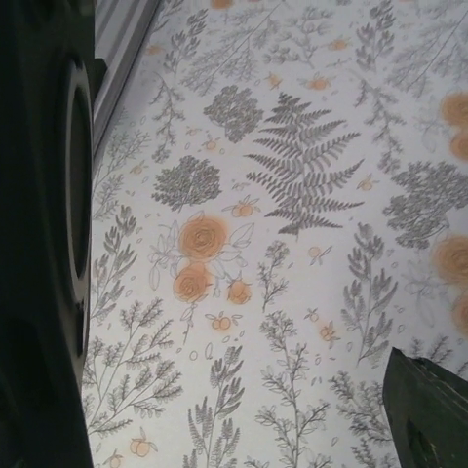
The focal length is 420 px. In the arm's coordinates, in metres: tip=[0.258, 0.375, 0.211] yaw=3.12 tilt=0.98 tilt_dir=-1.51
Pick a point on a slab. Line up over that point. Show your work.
Slab: at (0, 225)
Going straight down, the gripper lands at: (274, 449)
Error right in the picture ~ -0.025 m
Error up in the picture ~ 0.011 m
Picture right, in the arm's axes = (cos(yaw), sin(yaw)) = (cos(3.12), sin(3.12)) = (-1.000, 0.022)
Picture up, in the arm's axes = (-sin(yaw), cos(yaw)) = (-0.022, -1.000)
Move = error right * picture right + error up * picture up = -0.025 * (-1.000, 0.022) + 0.011 * (-0.022, -1.000) = (0.025, -0.012) m
Goal = tip + move = (0.258, 0.375) + (0.025, -0.012) = (0.283, 0.363) m
Length of the move = sqrt(0.025**2 + (-0.012)**2) = 0.028 m
Lined up before moving (within 0.02 m)? 0.028 >= 0.02, so no
